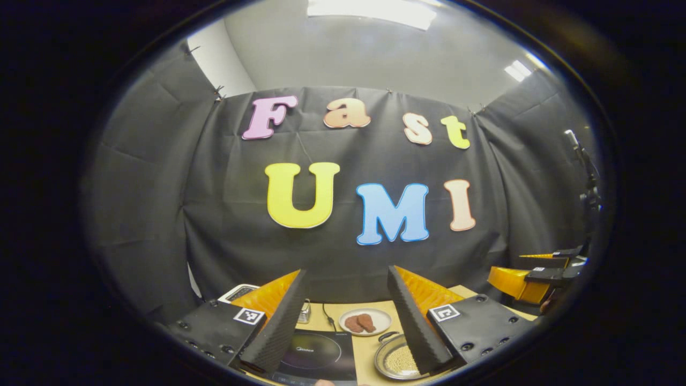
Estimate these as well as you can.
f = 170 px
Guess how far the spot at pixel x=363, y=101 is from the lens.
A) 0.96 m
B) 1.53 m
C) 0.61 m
A
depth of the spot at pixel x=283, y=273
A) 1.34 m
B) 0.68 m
B
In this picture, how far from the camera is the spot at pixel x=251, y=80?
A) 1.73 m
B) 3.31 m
A
